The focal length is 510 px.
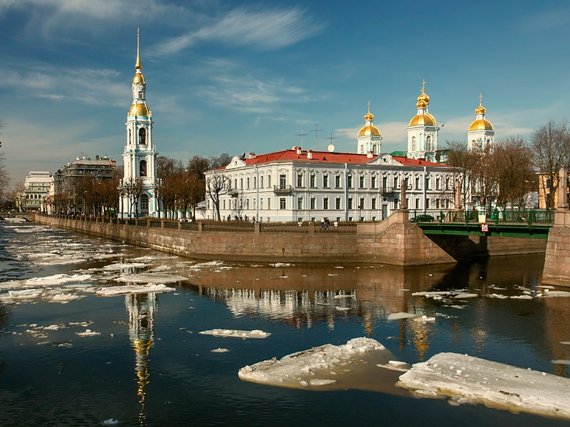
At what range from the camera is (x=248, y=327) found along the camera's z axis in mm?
20323

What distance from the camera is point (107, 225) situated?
76932mm

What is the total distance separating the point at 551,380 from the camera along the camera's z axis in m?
14.2

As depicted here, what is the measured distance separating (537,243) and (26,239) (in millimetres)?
65450

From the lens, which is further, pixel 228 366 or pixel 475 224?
pixel 475 224

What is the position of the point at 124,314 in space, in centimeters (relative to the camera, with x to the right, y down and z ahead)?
(-703, 444, 2204)

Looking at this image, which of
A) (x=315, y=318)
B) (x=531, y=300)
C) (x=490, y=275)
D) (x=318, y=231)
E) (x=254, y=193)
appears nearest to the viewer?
(x=315, y=318)

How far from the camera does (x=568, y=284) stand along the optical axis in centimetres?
3118

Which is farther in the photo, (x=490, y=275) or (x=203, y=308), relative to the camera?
(x=490, y=275)

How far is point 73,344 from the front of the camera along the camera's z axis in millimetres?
17108

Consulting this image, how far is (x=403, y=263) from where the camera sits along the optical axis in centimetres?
4140

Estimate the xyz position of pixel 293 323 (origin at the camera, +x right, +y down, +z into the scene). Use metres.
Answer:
(0.35, 4.53, 21.09)

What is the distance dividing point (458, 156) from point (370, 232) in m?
37.0

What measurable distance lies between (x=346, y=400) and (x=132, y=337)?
890cm

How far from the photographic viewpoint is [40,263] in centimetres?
4182

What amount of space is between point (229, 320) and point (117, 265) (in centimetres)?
2157

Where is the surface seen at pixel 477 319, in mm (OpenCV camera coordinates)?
(8162, 4527, 22410)

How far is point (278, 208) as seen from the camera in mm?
70519

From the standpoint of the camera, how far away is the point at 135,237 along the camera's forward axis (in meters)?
62.9

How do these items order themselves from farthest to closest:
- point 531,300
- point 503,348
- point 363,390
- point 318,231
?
point 318,231 → point 531,300 → point 503,348 → point 363,390

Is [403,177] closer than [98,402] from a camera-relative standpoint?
No

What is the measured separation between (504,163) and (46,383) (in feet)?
178

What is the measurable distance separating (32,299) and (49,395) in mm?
14112
